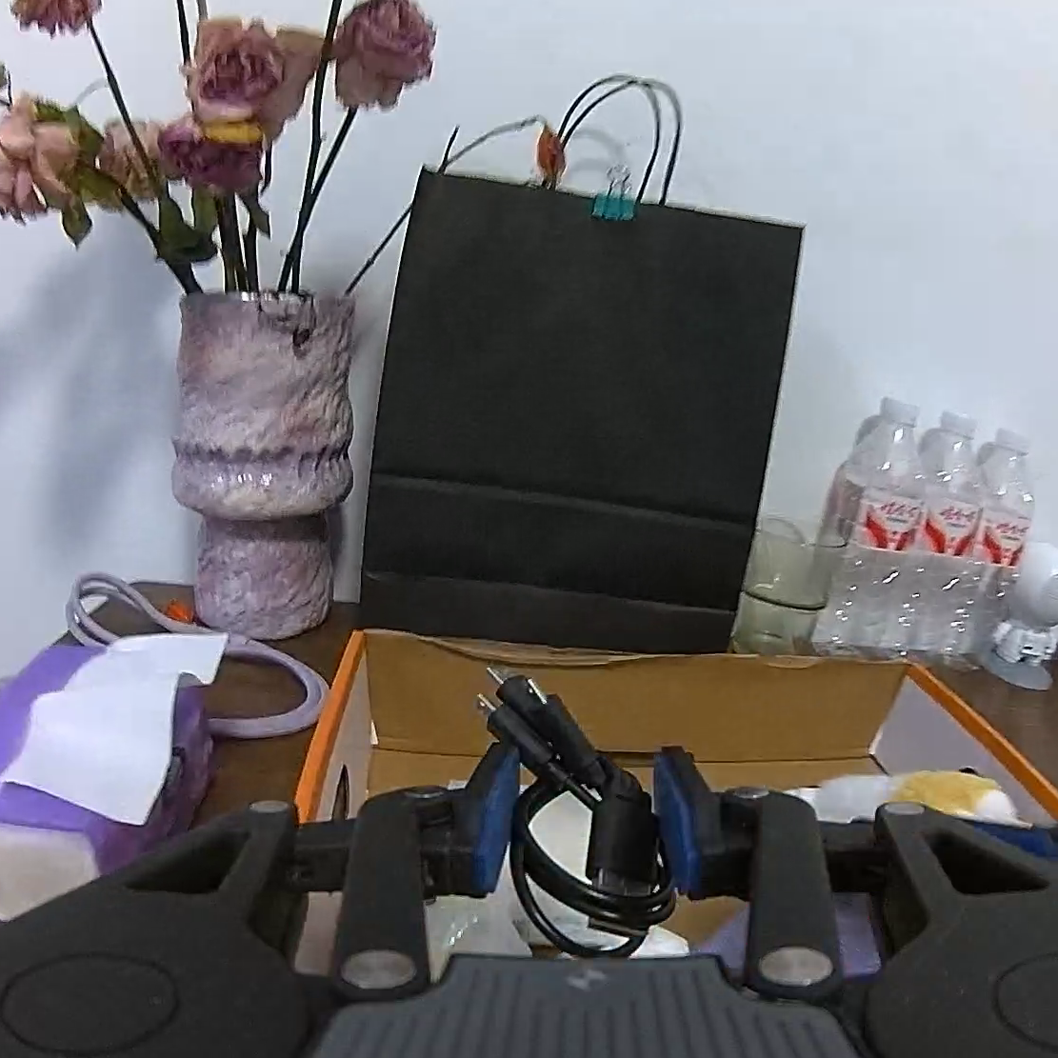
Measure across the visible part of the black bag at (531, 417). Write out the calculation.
Actual size: about 25.1 cm
Edges: (380, 395), (768, 453)
Size in the image = sqrt((768 - 380)^2 + (453 - 395)^2) = 392 px
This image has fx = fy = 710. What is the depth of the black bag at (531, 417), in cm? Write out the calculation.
Depth = focal length * actual size / size in the image = 710 * 25.1 / 392 = 45.5 cm
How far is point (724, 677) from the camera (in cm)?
39.2
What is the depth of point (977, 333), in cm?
54.6
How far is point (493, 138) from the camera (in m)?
0.435
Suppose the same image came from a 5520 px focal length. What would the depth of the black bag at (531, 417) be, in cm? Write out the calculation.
Depth = focal length * actual size / size in the image = 5520 * 25.1 / 392 = 353.4 cm
